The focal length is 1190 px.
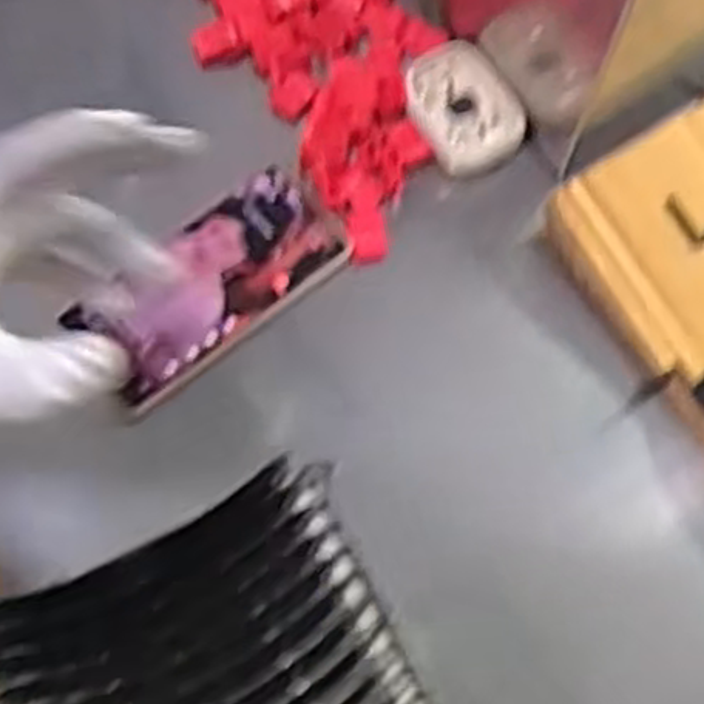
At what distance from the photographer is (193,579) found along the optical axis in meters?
0.514

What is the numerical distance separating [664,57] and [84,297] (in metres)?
0.412

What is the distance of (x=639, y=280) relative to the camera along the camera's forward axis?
2.180 ft

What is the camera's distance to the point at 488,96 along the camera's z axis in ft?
2.319

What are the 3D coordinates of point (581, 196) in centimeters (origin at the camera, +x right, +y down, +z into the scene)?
(12.8, -8.7, 67.3)

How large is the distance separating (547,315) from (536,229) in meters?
0.058

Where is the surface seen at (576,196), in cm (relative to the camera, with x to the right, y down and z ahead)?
(12.5, -8.7, 67.1)

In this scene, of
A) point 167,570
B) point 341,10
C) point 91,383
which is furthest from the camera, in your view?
point 341,10

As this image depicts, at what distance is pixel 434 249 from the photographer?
0.716 metres

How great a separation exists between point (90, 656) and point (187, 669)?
0.142 feet

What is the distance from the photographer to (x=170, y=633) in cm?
51.6

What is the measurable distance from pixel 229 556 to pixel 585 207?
295 mm

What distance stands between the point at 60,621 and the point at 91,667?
27 mm

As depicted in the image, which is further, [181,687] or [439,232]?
[439,232]

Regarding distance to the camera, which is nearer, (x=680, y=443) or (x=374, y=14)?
(x=680, y=443)

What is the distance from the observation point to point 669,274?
2.185 ft

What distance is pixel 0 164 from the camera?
355 mm

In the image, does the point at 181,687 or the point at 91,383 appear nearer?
the point at 91,383

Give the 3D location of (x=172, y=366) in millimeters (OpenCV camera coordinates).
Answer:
(-98, 8, 651)

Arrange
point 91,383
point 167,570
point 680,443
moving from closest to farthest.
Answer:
point 91,383, point 167,570, point 680,443

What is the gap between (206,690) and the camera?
526 mm

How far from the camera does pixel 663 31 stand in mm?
689

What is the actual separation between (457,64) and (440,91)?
2.1 centimetres
